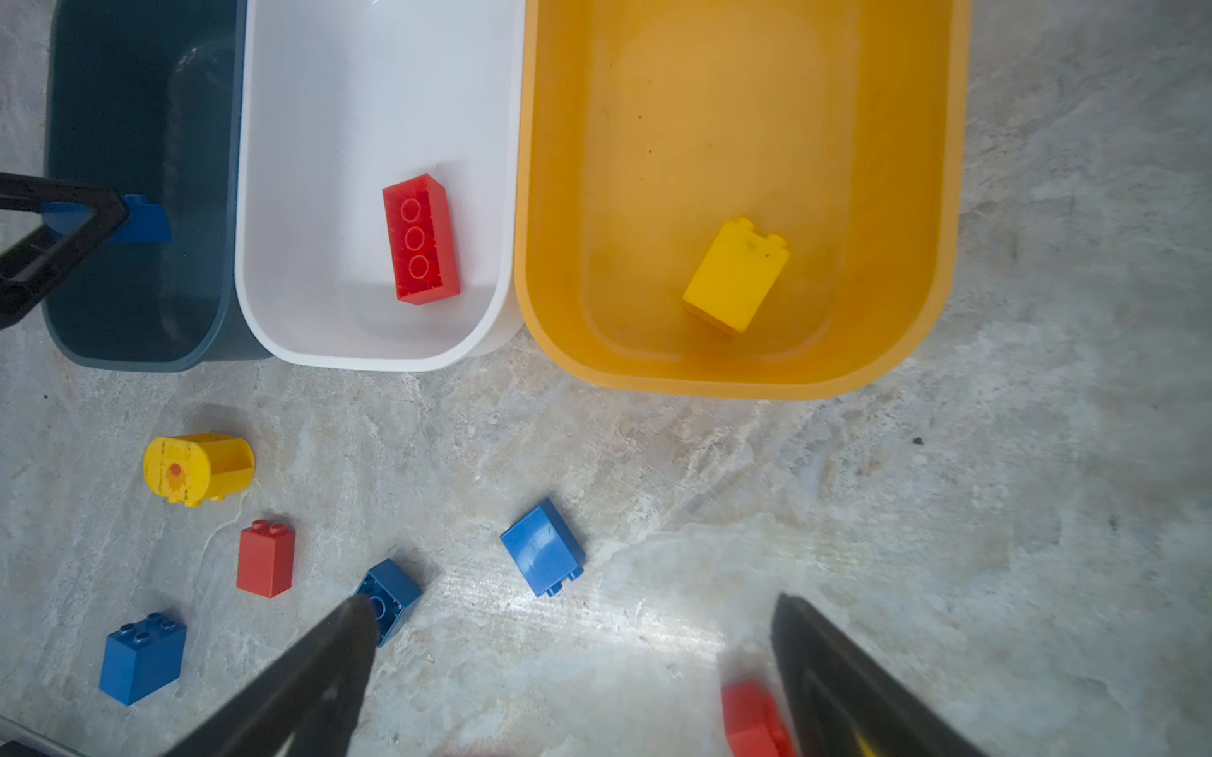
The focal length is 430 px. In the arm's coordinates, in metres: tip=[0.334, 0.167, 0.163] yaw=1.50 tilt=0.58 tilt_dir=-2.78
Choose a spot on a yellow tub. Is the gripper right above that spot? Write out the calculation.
Yellow tub: at (709, 111)
Where the gripper would land: (642, 487)
Error right in the picture ~ 0.040 m
Error up in the picture ~ 0.190 m
Picture right, in the arm's axes = (cos(yaw), sin(yaw)) = (cos(1.50), sin(1.50)) = (0.071, 0.997)
Picture up, in the arm's axes = (-sin(yaw), cos(yaw)) = (-0.997, 0.071)
Move = error right * picture right + error up * picture up = 0.040 * (0.071, 0.997) + 0.190 * (-0.997, 0.071) = (-0.187, 0.053) m
Goal = tip + move = (0.334, 0.167) + (-0.187, 0.053) = (0.147, 0.220) m
Length of the move = sqrt((-0.187)**2 + 0.053**2) = 0.194 m
Lined up (within 0.02 m)? 0.194 >= 0.02, so no
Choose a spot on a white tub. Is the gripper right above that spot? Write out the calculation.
White tub: at (380, 85)
Where the gripper would land: (642, 487)
Error right in the picture ~ -0.166 m
Error up in the picture ~ 0.241 m
Picture right, in the arm's axes = (cos(yaw), sin(yaw)) = (cos(1.50), sin(1.50)) = (0.071, 0.997)
Picture up, in the arm's axes = (-sin(yaw), cos(yaw)) = (-0.997, 0.071)
Move = error right * picture right + error up * picture up = -0.166 * (0.071, 0.997) + 0.241 * (-0.997, 0.071) = (-0.252, -0.148) m
Goal = tip + move = (0.334, 0.167) + (-0.252, -0.148) = (0.082, 0.019) m
Length of the move = sqrt((-0.252)**2 + (-0.148)**2) = 0.292 m
Lined up (within 0.02 m)? 0.292 >= 0.02, so no
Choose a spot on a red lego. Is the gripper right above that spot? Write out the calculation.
Red lego: at (414, 200)
Where the gripper would land: (642, 487)
Error right in the picture ~ -0.126 m
Error up in the picture ~ 0.155 m
Picture right, in the arm's axes = (cos(yaw), sin(yaw)) = (cos(1.50), sin(1.50)) = (0.071, 0.997)
Picture up, in the arm's axes = (-sin(yaw), cos(yaw)) = (-0.997, 0.071)
Move = error right * picture right + error up * picture up = -0.126 * (0.071, 0.997) + 0.155 * (-0.997, 0.071) = (-0.163, -0.115) m
Goal = tip + move = (0.334, 0.167) + (-0.163, -0.115) = (0.171, 0.052) m
Length of the move = sqrt((-0.163)**2 + (-0.115)**2) = 0.199 m
Lined up (within 0.02 m)? 0.199 >= 0.02, so no
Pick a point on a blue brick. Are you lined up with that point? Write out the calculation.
Blue brick: at (145, 648)
Where the gripper would land: (642, 487)
Error right in the picture ~ -0.351 m
Error up in the picture ~ -0.120 m
Picture right, in the arm's axes = (cos(yaw), sin(yaw)) = (cos(1.50), sin(1.50)) = (0.071, 0.997)
Picture up, in the arm's axes = (-sin(yaw), cos(yaw)) = (-0.997, 0.071)
Move = error right * picture right + error up * picture up = -0.351 * (0.071, 0.997) + (-0.120) * (-0.997, 0.071) = (0.095, -0.358) m
Goal = tip + move = (0.334, 0.167) + (0.095, -0.358) = (0.429, -0.191) m
Length of the move = sqrt(0.095**2 + (-0.358)**2) = 0.370 m
Lined up (within 0.02 m)? 0.370 >= 0.02, so no
